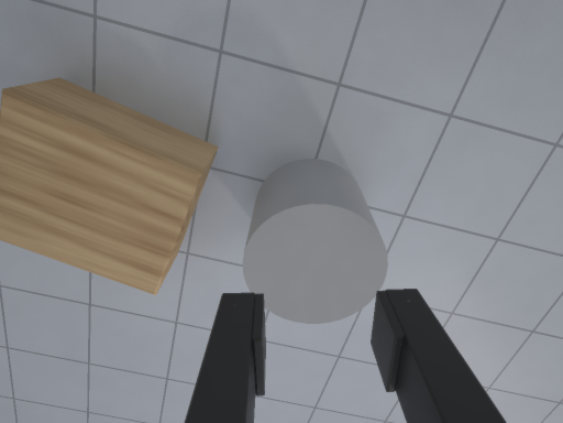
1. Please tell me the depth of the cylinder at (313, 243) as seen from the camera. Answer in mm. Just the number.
114
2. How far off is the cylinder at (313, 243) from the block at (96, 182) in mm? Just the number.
75
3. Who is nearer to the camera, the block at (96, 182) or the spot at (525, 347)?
block at (96, 182)
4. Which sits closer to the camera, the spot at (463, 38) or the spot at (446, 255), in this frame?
spot at (463, 38)
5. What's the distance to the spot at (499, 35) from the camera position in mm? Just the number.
125
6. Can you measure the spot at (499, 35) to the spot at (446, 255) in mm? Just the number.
91
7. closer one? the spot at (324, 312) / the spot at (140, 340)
spot at (324, 312)
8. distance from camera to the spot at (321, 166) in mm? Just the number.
139
